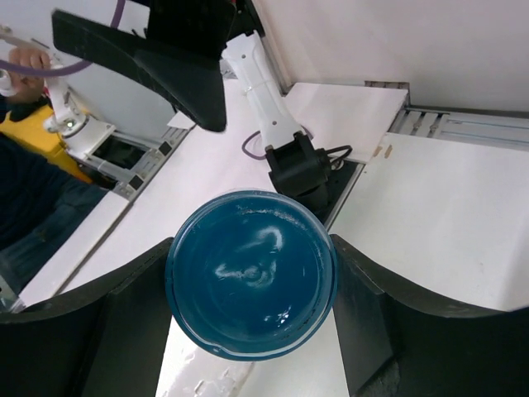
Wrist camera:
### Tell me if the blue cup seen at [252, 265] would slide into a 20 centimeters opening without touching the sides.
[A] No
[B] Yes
[B]

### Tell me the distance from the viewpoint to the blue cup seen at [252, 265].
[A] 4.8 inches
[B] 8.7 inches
[A]

